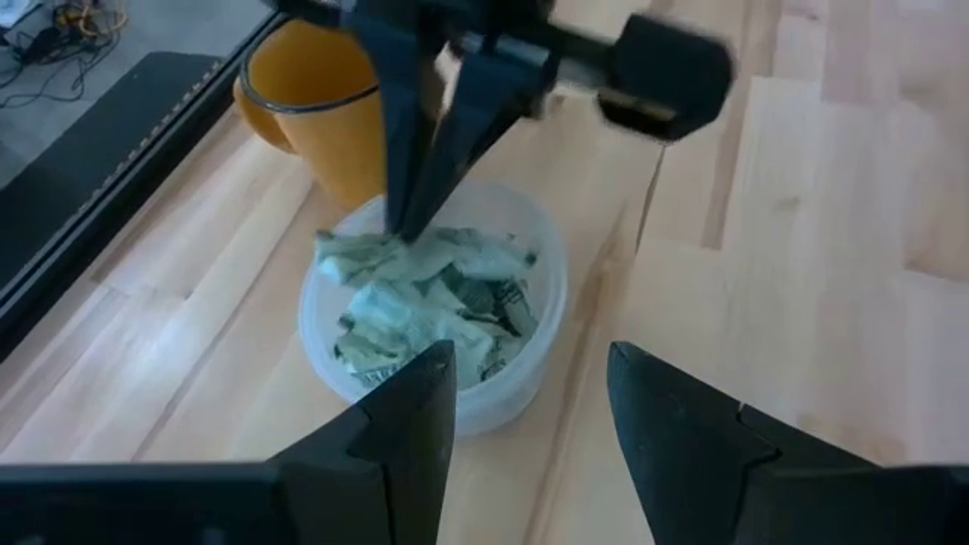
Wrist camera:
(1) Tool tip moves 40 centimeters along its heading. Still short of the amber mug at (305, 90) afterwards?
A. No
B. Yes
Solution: A
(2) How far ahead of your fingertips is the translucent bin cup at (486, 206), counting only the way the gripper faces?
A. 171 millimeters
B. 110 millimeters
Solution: B
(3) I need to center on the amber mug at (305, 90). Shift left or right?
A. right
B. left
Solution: B
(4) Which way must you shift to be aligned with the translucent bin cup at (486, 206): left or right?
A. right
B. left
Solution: B
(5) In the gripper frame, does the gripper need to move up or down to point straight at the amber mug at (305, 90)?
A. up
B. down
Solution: A
